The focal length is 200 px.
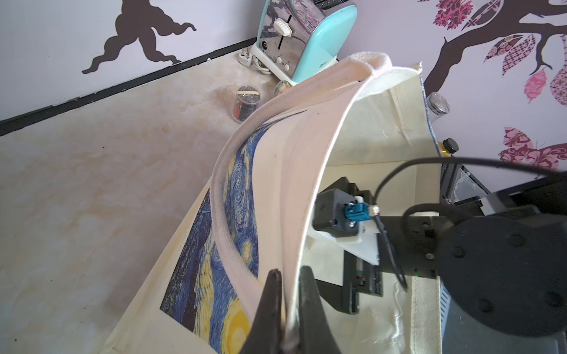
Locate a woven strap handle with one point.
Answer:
(221,221)

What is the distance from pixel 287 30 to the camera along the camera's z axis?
464 millimetres

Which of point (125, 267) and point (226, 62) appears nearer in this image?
point (125, 267)

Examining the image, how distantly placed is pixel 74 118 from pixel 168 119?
149 mm

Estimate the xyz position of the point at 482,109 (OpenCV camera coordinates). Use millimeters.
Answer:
(603, -174, 602)

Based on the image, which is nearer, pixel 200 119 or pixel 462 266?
pixel 462 266

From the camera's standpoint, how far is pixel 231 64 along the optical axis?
544mm

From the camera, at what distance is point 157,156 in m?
0.38

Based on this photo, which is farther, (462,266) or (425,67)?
(425,67)

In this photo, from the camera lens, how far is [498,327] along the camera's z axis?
4.56 inches

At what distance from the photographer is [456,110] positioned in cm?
64.3

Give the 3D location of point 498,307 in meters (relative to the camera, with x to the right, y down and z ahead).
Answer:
(0.126, 0.077, 0.116)

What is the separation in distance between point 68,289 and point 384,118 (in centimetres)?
47.0

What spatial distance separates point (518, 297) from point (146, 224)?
42.8 centimetres

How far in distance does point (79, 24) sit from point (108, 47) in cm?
5.0

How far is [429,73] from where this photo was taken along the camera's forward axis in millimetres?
638

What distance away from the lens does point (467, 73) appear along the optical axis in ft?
1.91

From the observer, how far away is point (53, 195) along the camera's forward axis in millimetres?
307
